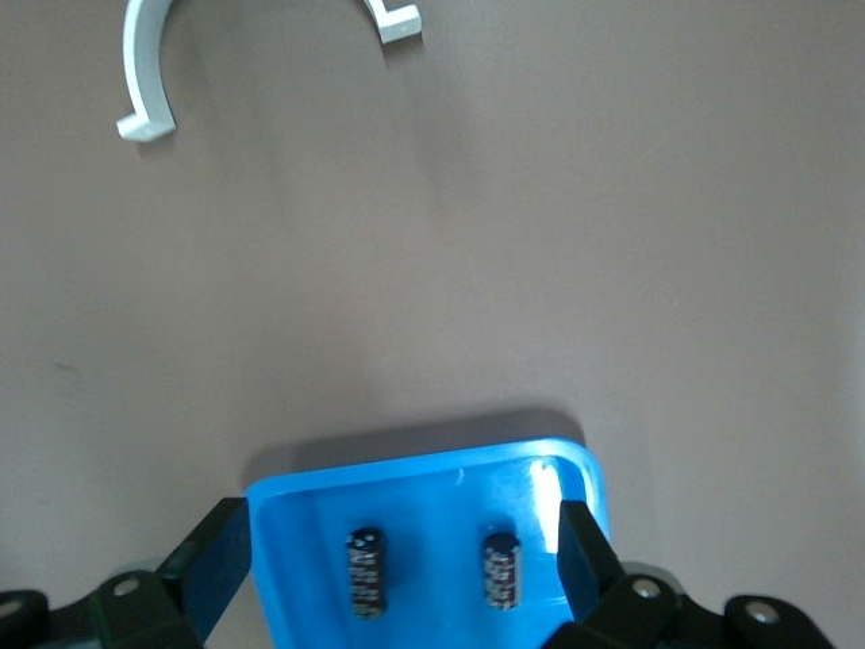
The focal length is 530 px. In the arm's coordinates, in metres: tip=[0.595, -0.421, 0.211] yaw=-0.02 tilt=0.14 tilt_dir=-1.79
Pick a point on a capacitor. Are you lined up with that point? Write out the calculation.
Capacitor: pixel (365, 544)
Where the gripper would land: (430, 349)
Error right in the picture: about -0.051 m
Error up in the picture: about -0.143 m
Picture right, in the arm's axes = (cos(yaw), sin(yaw)) = (cos(-0.02), sin(-0.02)) = (1.000, -0.020)
Picture up, in the arm's axes = (-sin(yaw), cos(yaw)) = (0.020, 1.000)
Move = error right * picture right + error up * picture up = -0.051 * (1.000, -0.020) + (-0.143) * (0.020, 1.000) = (-0.054, -0.142) m
New position = tip + move = (0.595, -0.421) + (-0.054, -0.142) = (0.541, -0.563) m
Distance to move = sqrt((-0.054)^2 + (-0.142)^2) = 0.152 m
Lined up (within 0.02 m)? 0.152 >= 0.02, so no
